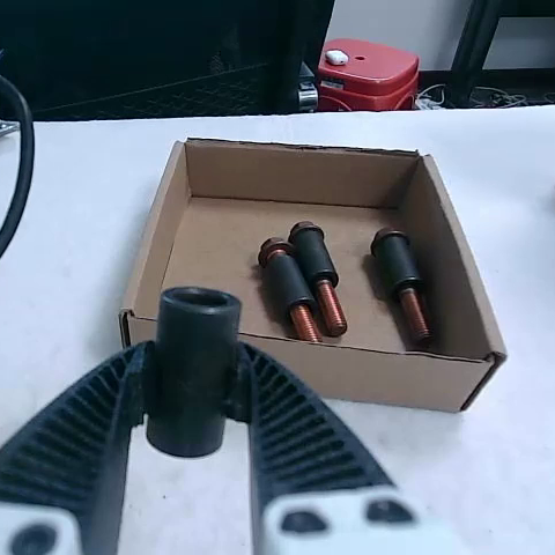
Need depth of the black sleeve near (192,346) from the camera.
11.8 cm

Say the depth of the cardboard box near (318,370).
22.3 cm

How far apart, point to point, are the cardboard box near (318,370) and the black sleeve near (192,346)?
11.9 cm

